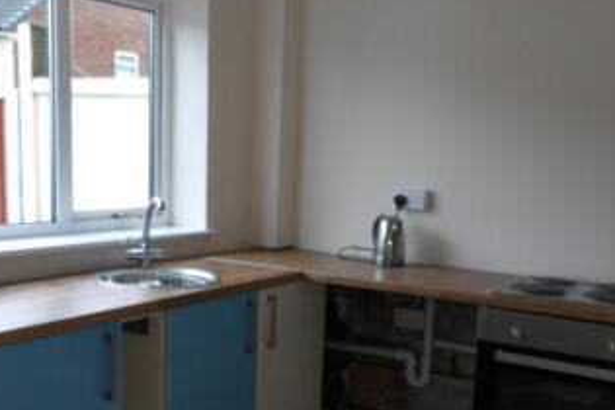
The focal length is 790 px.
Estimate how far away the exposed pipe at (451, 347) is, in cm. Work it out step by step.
Opposite edges: (432, 343), (476, 351)
Real size: about 19.3 cm
Size in pixels = sqrt((476 - 432)^2 + (351 - 343)^2) = 45 px
Distance = focal length * real size / size in pixels = 790 * 19.3 / 45 = 338.8 cm
